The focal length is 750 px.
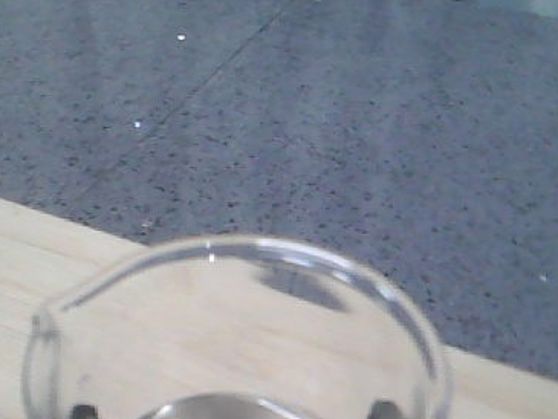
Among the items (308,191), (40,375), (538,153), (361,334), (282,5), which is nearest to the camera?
(40,375)

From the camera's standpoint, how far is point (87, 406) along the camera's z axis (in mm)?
117

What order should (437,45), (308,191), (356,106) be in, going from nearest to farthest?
(308,191), (356,106), (437,45)

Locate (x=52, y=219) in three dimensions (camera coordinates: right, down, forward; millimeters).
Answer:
(-78, 3, 255)

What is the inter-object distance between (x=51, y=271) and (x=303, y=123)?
0.530 feet

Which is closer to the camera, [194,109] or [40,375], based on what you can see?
[40,375]

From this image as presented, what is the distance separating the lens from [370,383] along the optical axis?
128 millimetres

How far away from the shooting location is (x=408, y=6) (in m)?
0.481

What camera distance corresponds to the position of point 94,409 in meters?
0.119

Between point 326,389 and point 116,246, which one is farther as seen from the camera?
point 116,246

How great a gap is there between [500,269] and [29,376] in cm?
20.4

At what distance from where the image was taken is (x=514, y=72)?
1.355ft

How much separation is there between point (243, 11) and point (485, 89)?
6.14 inches

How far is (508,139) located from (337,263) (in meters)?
0.253

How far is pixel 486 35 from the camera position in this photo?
1.480 feet

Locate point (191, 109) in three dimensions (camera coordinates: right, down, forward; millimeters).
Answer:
(-42, -48, 361)

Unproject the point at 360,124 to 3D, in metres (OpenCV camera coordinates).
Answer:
(0.038, -0.040, 0.360)

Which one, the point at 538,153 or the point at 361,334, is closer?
the point at 361,334

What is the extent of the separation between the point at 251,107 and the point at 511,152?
12.2 centimetres

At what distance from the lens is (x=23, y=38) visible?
41.4 cm

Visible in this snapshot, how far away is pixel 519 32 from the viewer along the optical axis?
17.93 inches

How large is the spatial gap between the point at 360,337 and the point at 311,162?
8.09 inches

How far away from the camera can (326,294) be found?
4.99 inches
